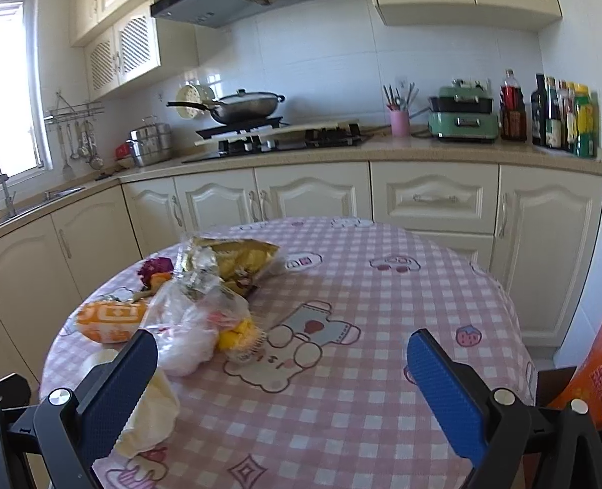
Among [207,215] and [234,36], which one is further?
[234,36]

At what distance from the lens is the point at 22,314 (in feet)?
2.89

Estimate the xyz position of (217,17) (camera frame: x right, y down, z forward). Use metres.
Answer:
(-0.418, -1.197, 1.270)

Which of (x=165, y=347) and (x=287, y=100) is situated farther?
(x=287, y=100)

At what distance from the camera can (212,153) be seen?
1366 millimetres

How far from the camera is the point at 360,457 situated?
0.548ft

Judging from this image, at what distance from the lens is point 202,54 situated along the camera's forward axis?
152.2cm

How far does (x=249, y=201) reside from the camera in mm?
1131

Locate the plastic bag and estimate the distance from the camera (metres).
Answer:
(193, 330), 0.253 metres

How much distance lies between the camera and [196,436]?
7.50 inches

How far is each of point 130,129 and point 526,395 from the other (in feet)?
7.97

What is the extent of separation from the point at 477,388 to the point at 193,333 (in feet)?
0.76

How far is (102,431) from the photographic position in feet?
0.20

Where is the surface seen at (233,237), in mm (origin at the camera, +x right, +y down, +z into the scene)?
(-127, -14, 572)

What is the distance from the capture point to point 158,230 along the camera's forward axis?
139.4cm

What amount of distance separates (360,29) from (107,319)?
1.51 meters

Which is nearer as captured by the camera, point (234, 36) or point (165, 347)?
point (165, 347)

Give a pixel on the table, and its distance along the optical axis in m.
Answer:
[333,420], 0.199 m

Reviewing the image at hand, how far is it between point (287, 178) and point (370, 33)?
34.05 inches
